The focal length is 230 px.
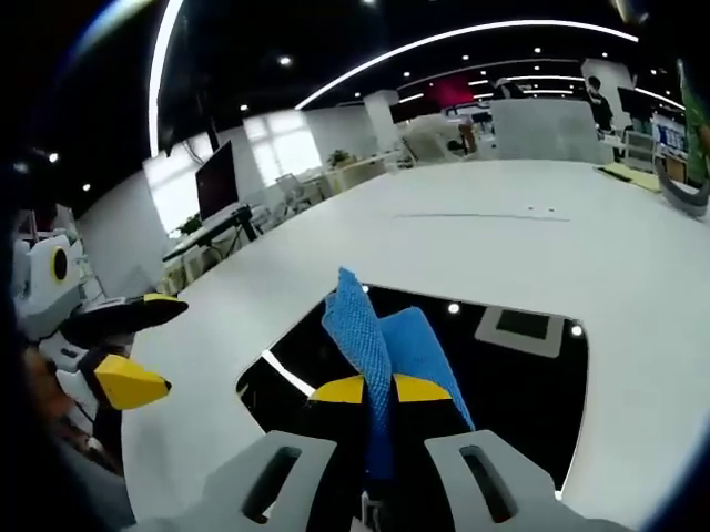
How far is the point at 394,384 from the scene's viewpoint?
0.314 feet

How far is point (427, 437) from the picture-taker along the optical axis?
0.059 meters

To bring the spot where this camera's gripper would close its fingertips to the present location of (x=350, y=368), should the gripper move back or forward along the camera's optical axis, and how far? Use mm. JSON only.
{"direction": "forward", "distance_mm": 24}

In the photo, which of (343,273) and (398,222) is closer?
(343,273)

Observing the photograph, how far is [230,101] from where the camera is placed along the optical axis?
2.756 meters

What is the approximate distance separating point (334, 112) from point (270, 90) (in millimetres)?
1898

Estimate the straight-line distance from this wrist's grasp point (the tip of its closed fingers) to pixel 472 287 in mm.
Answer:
113

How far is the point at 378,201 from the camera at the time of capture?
595 mm

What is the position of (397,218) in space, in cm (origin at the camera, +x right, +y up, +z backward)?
(5.4, 9.9, -42.0)

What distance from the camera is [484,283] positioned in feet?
0.640

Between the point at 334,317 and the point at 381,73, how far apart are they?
5642mm

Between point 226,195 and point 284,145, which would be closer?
point 226,195

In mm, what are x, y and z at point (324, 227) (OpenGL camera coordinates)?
(-96, 99, -503)

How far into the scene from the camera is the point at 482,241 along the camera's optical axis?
26.4 cm

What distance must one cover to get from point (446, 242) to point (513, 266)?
99 millimetres

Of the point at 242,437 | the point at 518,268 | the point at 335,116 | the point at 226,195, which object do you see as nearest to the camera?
the point at 242,437

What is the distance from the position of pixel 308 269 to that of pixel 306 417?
268 millimetres

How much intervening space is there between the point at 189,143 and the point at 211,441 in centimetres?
469.2

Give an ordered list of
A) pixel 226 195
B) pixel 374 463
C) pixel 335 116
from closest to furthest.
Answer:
pixel 374 463 < pixel 226 195 < pixel 335 116

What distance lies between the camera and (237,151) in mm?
3475

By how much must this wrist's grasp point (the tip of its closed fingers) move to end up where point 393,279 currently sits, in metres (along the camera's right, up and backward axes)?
(0.015, 0.048, -0.114)

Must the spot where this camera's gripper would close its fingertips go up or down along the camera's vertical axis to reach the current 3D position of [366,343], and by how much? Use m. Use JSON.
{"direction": "up", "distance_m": 0.022}

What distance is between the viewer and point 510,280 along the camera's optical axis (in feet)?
0.612

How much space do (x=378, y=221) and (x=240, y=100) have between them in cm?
454.1

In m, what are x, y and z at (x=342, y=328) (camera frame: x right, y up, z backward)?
(-0.013, -0.027, -0.112)

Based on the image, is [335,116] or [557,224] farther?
[335,116]

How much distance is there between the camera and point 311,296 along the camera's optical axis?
0.257 m
